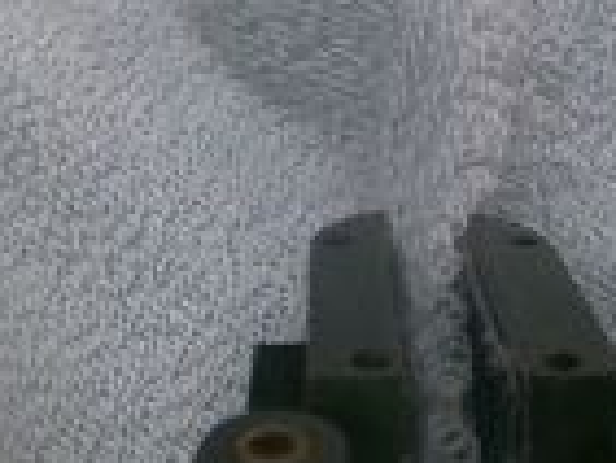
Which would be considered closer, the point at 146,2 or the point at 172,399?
the point at 172,399

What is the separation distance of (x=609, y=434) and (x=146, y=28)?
0.297 feet

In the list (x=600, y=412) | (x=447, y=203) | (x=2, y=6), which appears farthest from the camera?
(x=2, y=6)

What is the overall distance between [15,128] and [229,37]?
0.031 metres

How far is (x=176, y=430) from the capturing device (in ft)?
0.334

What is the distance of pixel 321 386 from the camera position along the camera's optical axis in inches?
2.95

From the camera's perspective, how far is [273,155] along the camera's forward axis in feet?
0.398

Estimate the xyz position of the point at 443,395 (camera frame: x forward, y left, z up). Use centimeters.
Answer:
(9.0, -1.3, -1.6)

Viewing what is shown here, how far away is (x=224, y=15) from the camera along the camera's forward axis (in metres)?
0.135

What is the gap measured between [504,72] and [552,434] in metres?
0.054

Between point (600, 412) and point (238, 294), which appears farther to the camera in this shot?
point (238, 294)

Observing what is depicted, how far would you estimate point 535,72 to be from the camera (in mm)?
123

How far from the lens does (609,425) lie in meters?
0.073

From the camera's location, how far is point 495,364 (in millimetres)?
78

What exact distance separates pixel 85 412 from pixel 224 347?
0.017 m

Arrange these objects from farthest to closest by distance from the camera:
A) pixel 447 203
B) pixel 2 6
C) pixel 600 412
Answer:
pixel 2 6 > pixel 447 203 > pixel 600 412

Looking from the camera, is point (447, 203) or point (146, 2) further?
point (146, 2)

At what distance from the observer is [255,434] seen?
70 mm

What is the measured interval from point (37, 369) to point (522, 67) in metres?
0.069

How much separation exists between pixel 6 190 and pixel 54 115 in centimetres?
1.3

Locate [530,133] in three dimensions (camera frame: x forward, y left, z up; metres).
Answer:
(0.116, -0.027, 0.012)

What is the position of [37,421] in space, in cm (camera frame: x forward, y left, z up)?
(10.3, 2.9, -2.1)

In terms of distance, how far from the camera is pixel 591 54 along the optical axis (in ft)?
0.407
